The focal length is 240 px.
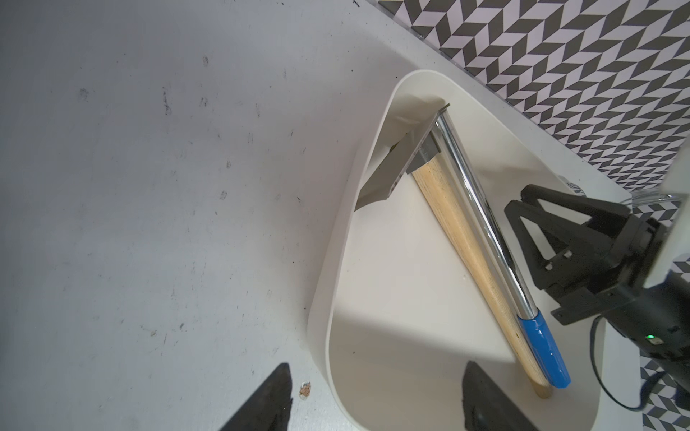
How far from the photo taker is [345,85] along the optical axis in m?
0.27

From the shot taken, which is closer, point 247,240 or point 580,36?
point 247,240

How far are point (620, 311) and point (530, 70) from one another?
0.34m

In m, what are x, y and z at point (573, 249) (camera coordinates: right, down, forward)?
(0.168, 0.016, 0.189)

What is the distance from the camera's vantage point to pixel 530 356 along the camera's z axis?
0.936ft

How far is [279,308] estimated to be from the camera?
0.677 ft

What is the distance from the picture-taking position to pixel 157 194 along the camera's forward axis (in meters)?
0.18

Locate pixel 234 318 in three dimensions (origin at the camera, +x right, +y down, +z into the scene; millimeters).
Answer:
(-99, 68, 190)

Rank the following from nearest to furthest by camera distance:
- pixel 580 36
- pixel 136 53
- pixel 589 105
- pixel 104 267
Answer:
pixel 104 267 → pixel 136 53 → pixel 580 36 → pixel 589 105

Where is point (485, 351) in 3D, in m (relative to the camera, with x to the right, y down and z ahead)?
(0.161, 0.149, 0.309)

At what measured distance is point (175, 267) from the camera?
176 millimetres

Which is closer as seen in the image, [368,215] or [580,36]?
[368,215]

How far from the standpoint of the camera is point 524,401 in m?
0.28

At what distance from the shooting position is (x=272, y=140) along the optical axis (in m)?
0.22

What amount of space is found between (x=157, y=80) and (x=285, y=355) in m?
0.23

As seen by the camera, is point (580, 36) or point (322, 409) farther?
point (580, 36)

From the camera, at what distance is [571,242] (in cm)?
19.0

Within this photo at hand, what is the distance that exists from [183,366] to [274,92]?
0.732 feet

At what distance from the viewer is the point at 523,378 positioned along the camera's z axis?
306 millimetres

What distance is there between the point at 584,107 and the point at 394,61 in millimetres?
364

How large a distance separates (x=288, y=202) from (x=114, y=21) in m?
0.17

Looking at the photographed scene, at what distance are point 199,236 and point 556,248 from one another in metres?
0.30

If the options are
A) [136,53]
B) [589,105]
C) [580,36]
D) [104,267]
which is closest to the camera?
[104,267]
